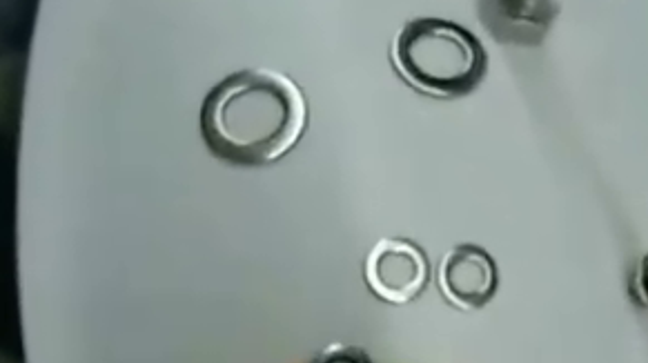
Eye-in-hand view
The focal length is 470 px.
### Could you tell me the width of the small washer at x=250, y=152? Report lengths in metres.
0.036 m

